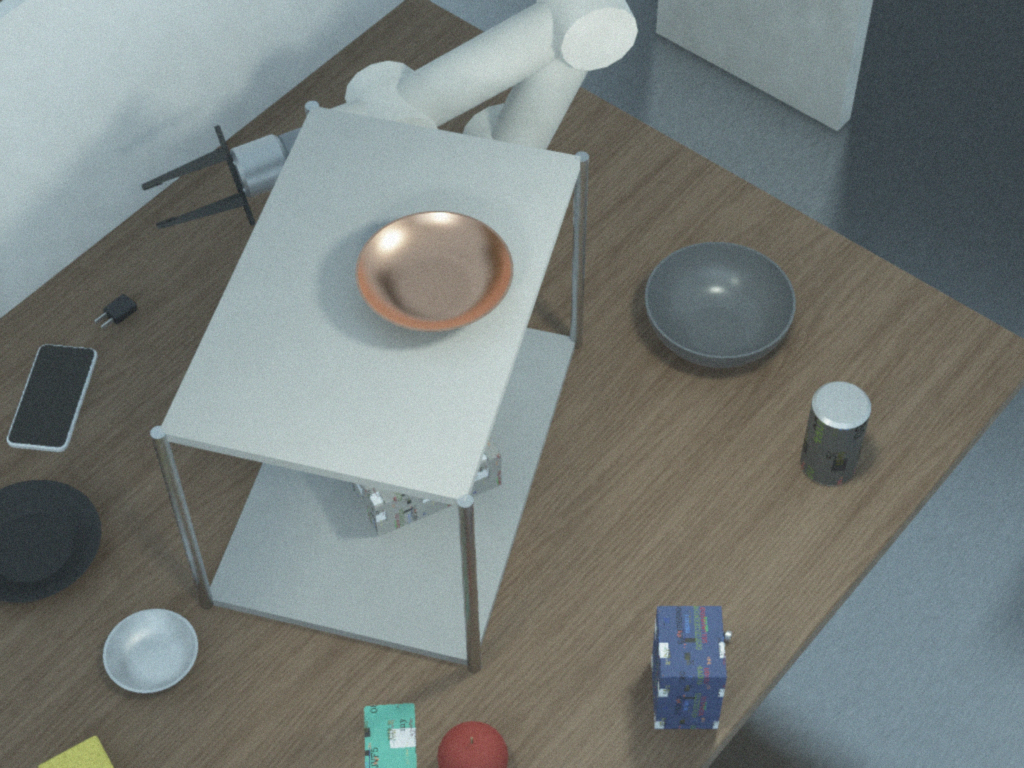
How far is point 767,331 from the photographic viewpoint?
2247mm

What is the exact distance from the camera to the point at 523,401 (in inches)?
86.25

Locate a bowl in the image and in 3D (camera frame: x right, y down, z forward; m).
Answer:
(150,650), at (-0.396, 0.292, 2.004)

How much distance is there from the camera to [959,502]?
2.90 m

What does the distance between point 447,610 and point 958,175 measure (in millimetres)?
1698

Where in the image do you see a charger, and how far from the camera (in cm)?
(118, 310), 227.6 cm

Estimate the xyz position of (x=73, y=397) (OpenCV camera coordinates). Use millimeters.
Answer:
(-529, 16, 2206)

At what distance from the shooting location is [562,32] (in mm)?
2094

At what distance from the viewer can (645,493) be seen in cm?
212.5

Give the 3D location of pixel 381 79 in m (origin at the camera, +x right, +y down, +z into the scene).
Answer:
(-0.157, -0.367, 2.206)

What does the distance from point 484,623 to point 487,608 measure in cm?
1.9

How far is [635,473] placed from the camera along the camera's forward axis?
2142mm

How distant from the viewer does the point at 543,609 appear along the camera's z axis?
2.04 meters

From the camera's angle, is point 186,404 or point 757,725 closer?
point 186,404

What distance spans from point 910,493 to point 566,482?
0.40 meters

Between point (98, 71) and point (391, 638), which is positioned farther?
point (98, 71)

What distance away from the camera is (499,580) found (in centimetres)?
204.3

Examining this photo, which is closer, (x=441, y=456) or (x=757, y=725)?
(x=441, y=456)

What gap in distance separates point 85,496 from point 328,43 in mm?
781
